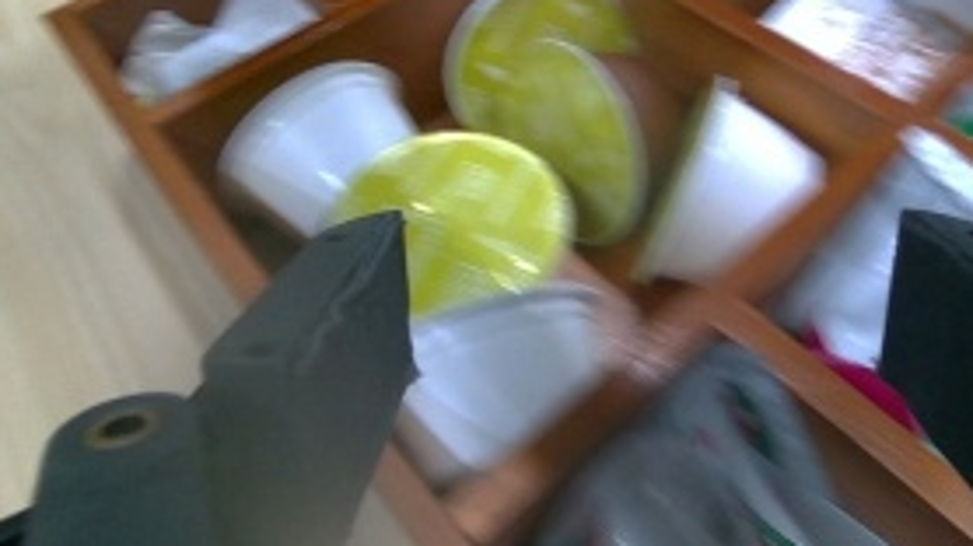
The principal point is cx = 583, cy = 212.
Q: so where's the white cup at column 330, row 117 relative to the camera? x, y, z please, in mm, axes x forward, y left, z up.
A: (186, 62, 23)
